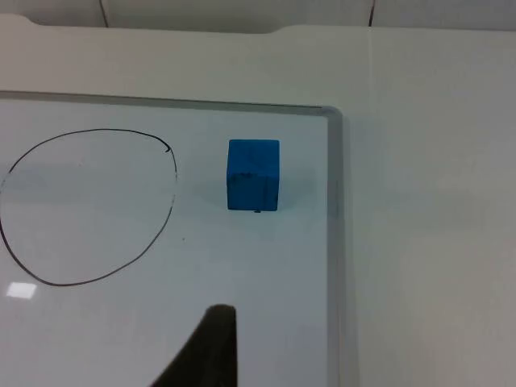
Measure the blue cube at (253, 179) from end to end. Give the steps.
Real span ≈ 6.8 cm
Edges: (253, 139), (253, 210)
Span in pixels = 210 - 139 = 71 px
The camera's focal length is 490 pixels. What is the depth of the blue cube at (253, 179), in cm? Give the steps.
Depth = focal length × real span / span in pixels = 490 × 6.8 / 71 = 46.9 cm
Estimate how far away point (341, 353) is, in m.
0.387
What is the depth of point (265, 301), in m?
0.417
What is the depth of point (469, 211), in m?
0.484
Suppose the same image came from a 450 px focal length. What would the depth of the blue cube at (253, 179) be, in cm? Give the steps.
Depth = focal length × real span / span in pixels = 450 × 6.8 / 71 = 43.1 cm
